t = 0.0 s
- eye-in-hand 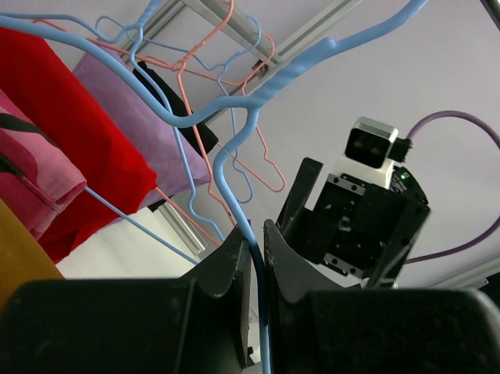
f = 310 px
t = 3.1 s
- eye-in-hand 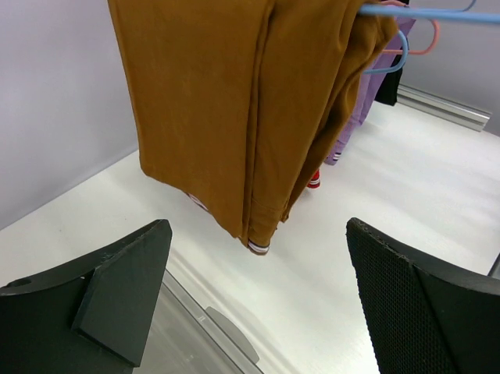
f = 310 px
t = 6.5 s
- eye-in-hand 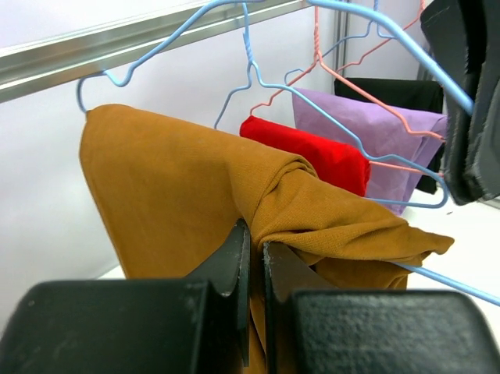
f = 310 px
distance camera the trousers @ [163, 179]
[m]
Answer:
0.170
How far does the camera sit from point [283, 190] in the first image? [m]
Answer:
0.854
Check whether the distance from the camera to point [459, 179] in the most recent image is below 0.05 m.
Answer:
no
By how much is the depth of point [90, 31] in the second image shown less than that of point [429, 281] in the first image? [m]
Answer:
0.265
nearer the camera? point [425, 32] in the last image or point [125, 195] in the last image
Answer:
point [425, 32] in the last image
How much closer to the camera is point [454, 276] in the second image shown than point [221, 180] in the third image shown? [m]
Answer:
0.066
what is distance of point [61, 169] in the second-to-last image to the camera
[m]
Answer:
0.649
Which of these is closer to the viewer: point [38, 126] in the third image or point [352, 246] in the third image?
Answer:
point [352, 246] in the third image
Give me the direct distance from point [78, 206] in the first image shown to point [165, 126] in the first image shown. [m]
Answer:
0.205
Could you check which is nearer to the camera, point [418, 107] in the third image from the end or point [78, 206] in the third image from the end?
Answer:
point [78, 206] in the third image from the end
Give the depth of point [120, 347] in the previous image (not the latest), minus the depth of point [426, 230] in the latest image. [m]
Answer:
-0.588
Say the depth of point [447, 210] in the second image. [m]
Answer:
0.574
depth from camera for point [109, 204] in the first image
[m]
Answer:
0.335
